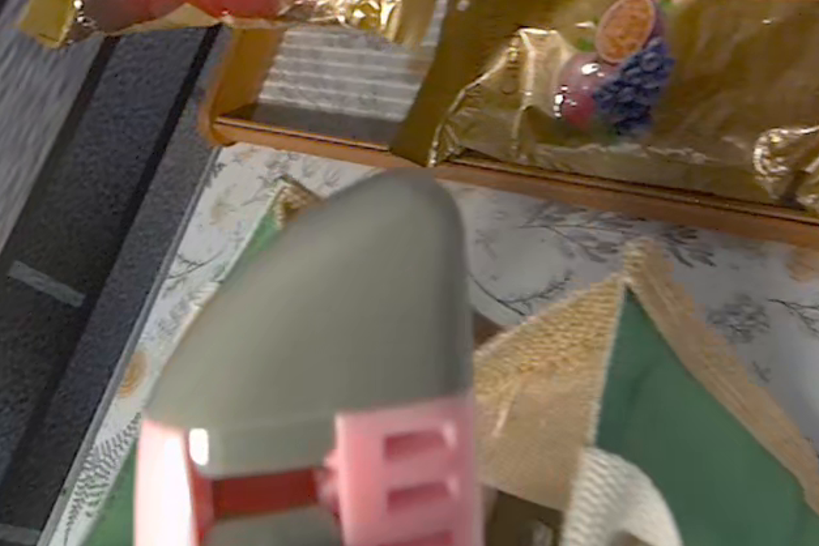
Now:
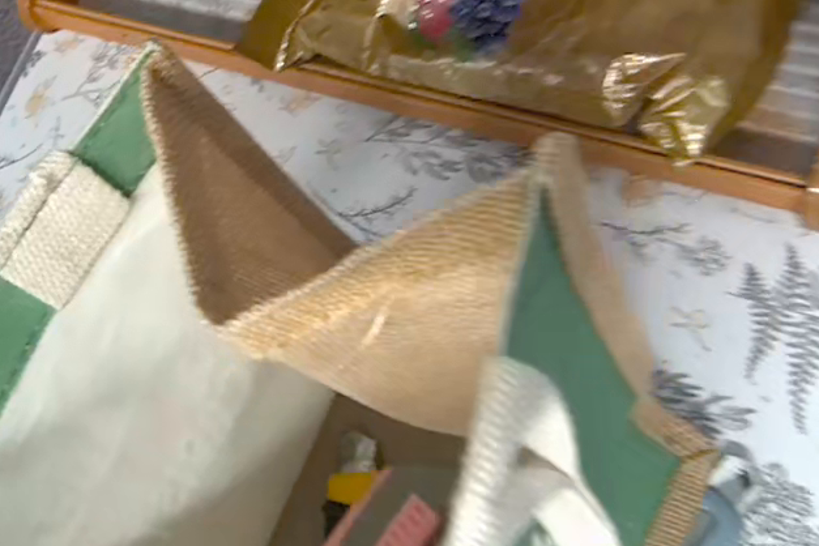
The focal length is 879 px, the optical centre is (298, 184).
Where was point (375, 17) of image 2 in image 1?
[520, 110]
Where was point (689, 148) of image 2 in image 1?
out of view
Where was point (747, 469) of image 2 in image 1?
out of view
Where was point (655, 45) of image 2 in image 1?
[802, 116]
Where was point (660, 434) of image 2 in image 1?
out of view
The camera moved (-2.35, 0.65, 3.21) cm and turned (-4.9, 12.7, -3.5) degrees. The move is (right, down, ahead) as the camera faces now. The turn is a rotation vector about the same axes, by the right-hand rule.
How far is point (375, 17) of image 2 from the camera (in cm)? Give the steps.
Match in image 1: (520, 110)
Lens distortion: small, but non-square pixels can throw off triangulation
Depth by eye ≈ 47.0 cm
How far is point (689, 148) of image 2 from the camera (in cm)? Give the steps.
Match in image 1: out of view, so can't triangulate
Depth by eye ≈ 39.2 cm
